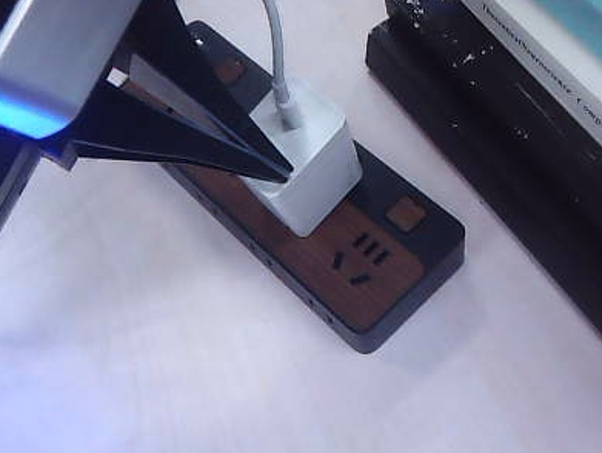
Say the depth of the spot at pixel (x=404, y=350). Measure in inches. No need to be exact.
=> 13 inches, roughly.
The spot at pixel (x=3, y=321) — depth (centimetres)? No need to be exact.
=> 37 centimetres.
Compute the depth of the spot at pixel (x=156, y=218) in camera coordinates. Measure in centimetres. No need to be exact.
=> 38 centimetres from the camera.
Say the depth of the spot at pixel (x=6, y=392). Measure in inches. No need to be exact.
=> Roughly 14 inches.
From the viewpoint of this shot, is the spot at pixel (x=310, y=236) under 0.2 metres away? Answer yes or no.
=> No.
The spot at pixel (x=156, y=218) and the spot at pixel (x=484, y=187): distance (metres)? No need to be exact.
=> ~0.17 metres
